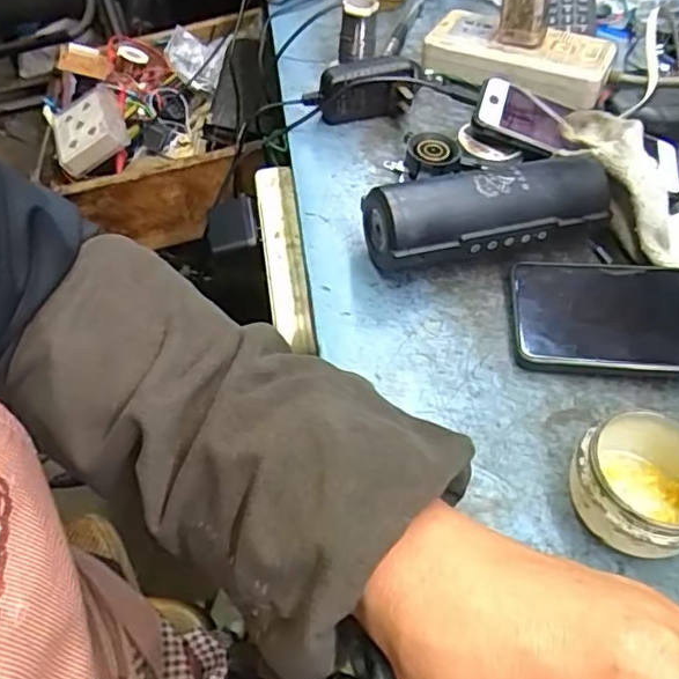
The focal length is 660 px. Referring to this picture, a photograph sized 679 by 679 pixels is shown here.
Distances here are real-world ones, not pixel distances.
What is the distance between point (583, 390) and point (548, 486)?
0.221 feet

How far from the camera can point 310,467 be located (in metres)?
0.241

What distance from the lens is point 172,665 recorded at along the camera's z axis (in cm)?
39.4

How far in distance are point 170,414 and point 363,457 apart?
0.080 m

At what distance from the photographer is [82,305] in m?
0.292

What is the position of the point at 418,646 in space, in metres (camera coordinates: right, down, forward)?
(0.025, 0.098, 0.218)

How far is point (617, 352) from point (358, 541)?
20.8 cm

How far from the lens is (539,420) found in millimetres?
351

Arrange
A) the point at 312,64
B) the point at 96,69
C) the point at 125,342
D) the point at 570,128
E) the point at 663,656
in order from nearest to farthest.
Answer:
the point at 663,656, the point at 125,342, the point at 570,128, the point at 312,64, the point at 96,69

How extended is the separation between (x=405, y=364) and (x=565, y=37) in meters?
0.345

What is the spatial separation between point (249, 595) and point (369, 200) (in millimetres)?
238

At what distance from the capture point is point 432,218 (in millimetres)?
383

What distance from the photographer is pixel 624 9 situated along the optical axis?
1.921ft

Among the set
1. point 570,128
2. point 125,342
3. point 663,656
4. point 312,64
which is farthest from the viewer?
point 312,64

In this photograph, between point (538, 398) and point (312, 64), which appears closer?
point (538, 398)

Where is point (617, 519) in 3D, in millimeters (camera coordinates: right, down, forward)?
(118, 77, 285)

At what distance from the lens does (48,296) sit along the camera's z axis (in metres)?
0.295

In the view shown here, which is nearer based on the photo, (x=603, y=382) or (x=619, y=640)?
(x=619, y=640)

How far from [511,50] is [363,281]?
26.5cm

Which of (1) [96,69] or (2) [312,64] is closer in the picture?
(2) [312,64]

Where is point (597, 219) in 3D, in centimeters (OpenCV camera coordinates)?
(16.2, -7.6, 40.9)

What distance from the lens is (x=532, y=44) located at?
0.520 metres

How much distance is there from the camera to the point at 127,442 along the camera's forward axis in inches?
10.73
